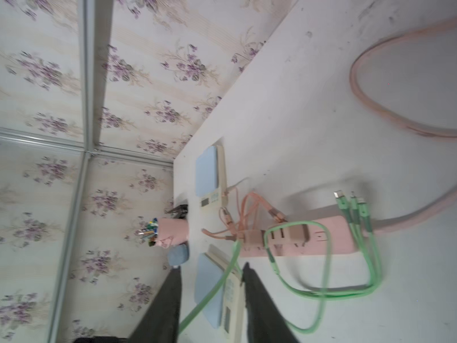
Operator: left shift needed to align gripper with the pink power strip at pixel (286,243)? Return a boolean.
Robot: False
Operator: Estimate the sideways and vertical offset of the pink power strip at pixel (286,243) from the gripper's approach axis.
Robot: Right: 122 mm; down: 148 mm.
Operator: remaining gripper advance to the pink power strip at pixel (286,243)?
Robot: 166 mm.
